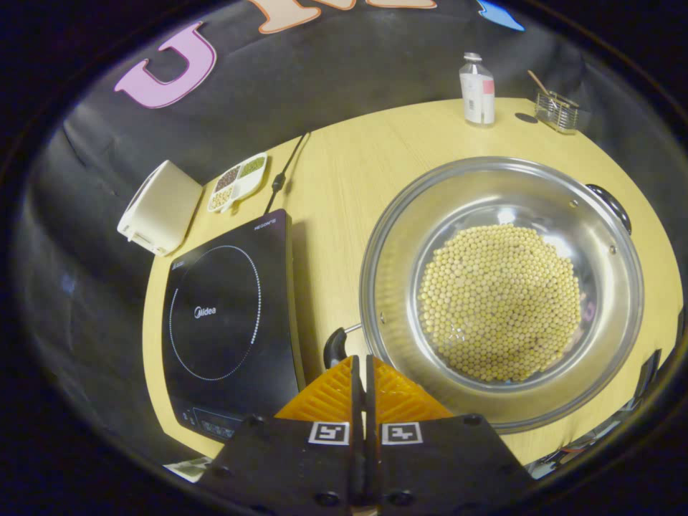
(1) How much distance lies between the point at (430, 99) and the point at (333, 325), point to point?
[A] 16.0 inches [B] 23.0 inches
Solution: B
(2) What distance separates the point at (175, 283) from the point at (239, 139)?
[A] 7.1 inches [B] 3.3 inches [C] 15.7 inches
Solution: C
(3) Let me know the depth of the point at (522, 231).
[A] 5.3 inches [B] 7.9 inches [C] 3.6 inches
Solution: B
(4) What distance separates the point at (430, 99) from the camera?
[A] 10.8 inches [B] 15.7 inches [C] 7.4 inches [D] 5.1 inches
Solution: B
